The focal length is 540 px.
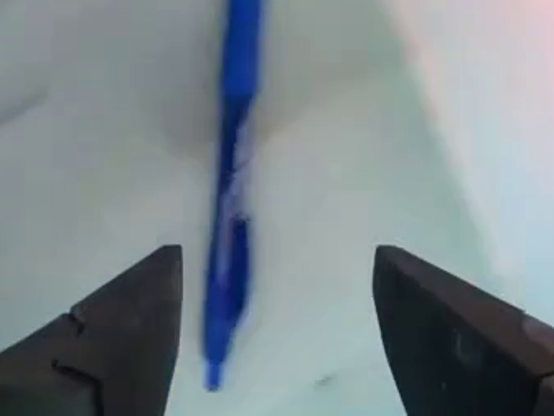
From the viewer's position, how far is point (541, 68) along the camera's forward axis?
0.574ft

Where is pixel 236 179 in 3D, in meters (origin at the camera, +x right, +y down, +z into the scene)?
(-0.013, -0.009, 0.166)

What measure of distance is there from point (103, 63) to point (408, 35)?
9.2 centimetres

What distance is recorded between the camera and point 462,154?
181 mm

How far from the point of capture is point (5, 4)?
13.8 cm

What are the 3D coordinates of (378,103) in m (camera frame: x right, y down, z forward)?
(0.031, -0.033, 0.168)

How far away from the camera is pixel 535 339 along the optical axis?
72 mm

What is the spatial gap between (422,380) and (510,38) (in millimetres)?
125

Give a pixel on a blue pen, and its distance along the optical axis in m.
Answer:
(234, 160), 0.164 m

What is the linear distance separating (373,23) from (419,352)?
106 mm

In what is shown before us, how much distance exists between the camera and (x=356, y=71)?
163 millimetres

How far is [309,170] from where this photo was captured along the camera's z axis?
6.72 inches

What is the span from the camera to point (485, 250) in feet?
0.641

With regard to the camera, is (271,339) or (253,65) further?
(271,339)

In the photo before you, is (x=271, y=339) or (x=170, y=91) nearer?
(x=170, y=91)

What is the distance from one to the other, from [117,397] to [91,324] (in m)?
0.011

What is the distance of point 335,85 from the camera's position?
6.42 inches

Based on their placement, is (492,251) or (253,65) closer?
(253,65)
